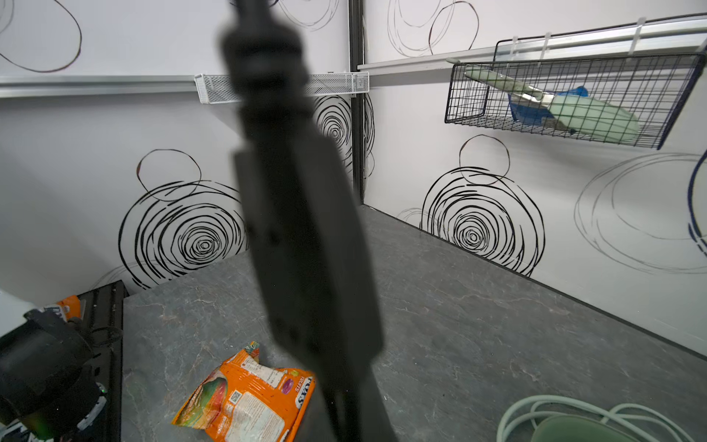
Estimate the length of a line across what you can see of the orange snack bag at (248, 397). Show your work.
Real size ≈ 13.5 cm
Edges: (205, 379), (301, 419)
Size in the image = √((301 - 205)² + (419 - 379)²) = 104 px
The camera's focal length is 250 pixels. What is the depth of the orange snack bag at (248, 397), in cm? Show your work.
Depth = focal length · real size / size in the image = 250 · 13.5 / 104 = 32.5 cm
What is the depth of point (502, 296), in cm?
50.2
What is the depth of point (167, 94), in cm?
53.4
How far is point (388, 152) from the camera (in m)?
0.83
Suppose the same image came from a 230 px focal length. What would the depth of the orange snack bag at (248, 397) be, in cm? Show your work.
Depth = focal length · real size / size in the image = 230 · 13.5 / 104 = 29.9 cm
